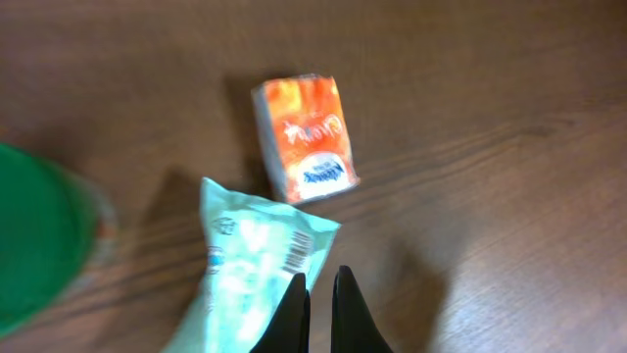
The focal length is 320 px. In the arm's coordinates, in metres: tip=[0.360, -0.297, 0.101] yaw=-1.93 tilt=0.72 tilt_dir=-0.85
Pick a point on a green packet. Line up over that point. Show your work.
Green packet: pixel (268, 240)
Where the gripper would land: (311, 289)
Offset right in the image ≈ 0.006 m (measured parallel to the ground, though from here the point appears left of the landing spot)
Offset up in the image ≈ 0.012 m
Image right, in the arm's axes = (cos(yaw), sin(yaw)) = (cos(-1.93), sin(-1.93)) = (-0.352, -0.936)
Image up, in the arm's axes = (-sin(yaw), cos(yaw)) = (0.936, -0.352)
Move = offset right · image right + offset up · image up = 0.006 · (-0.352, -0.936) + 0.012 · (0.936, -0.352) = (0.009, -0.010) m
New position = tip + move = (0.360, -0.297) + (0.009, -0.010) = (0.369, -0.307) m
Distance to move = √(0.009² + (-0.010)²) = 0.013 m
Lined up to begin with (within 0.02 m)? 0.013 < 0.02, so yes
